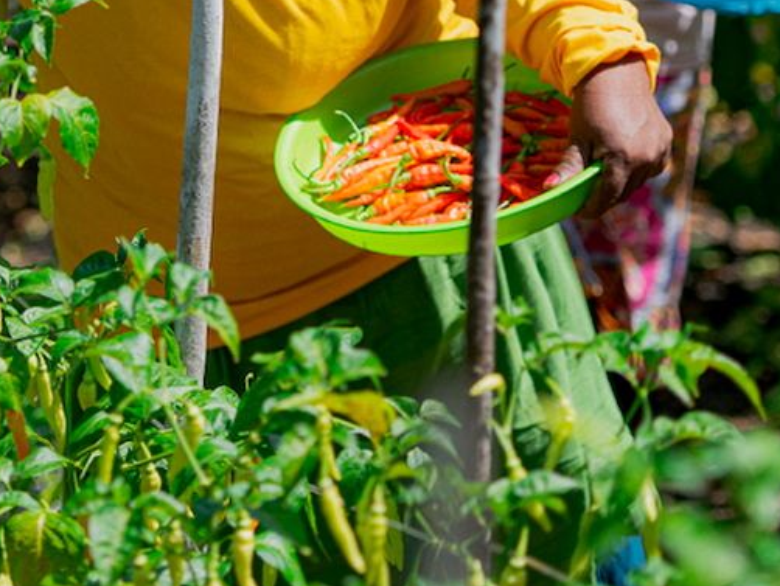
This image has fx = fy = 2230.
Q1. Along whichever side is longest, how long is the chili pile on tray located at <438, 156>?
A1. Around 0.28 m

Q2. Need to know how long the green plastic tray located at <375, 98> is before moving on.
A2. Around 0.34 m

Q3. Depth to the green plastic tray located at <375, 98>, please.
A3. Around 2.51 m

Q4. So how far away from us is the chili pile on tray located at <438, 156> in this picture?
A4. Around 2.31 m

